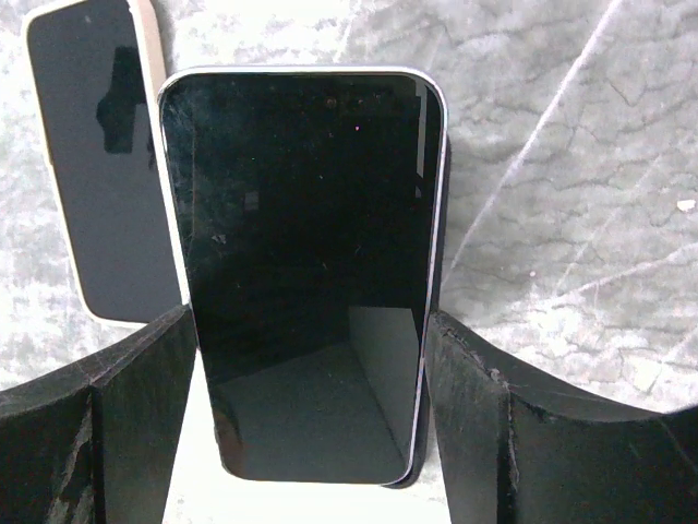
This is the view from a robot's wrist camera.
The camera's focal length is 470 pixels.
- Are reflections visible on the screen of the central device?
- Yes, reflections are visible on its screen.
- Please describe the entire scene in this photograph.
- Two devices resembling smartphones, each with a dark, glossy screen, lie on a mottled grey and white surface with pale streaks. The one in the centre overlaps the one at the upper left and has a dark object partly visible beneath it. Two black gripper fingers extend from the lower corners on either side of the central device.
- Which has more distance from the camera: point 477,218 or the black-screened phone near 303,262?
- point 477,218
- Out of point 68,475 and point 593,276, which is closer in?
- point 68,475
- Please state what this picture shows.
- The picture shows a black two-fingered gripper positioned around a dark-screened, phone-like device, with a similar device lying beside it on a grey, marbled surface.
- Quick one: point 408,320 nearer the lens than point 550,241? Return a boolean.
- true
